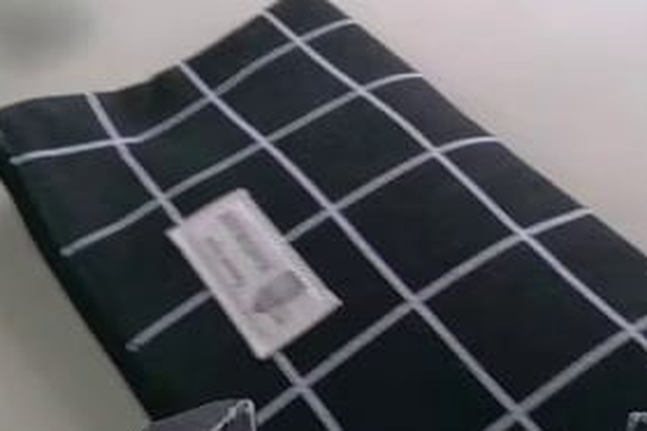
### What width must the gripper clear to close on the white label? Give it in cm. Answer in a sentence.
The breadth of the white label is about 2.5 cm.

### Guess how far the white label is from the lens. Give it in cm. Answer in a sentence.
The estimated depth of the white label from the camera is 25.6 cm.

